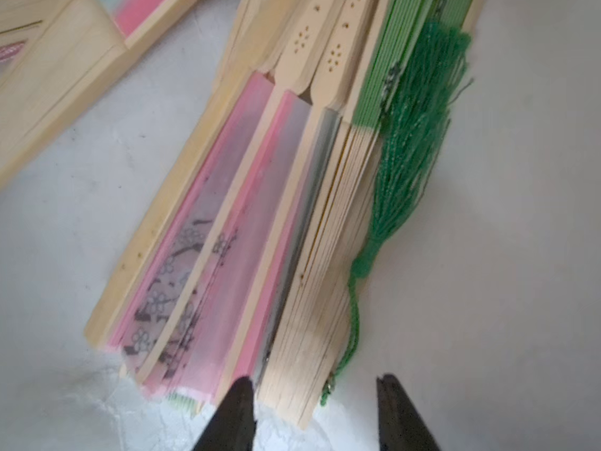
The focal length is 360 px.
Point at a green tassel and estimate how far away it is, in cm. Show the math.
Location: (416, 111)
Edges: (323, 404), (444, 24)
Size in the image = sqrt((444 - 323)^2 + (404 - 24)^2) = 399 px
True size ≈ 13.6 cm
Distance from the camera = focal length * true size / size in the image = 360 * 13.6 / 399 = 12.3 cm
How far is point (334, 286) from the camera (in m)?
0.131
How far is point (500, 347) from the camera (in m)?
0.140
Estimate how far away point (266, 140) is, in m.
0.124
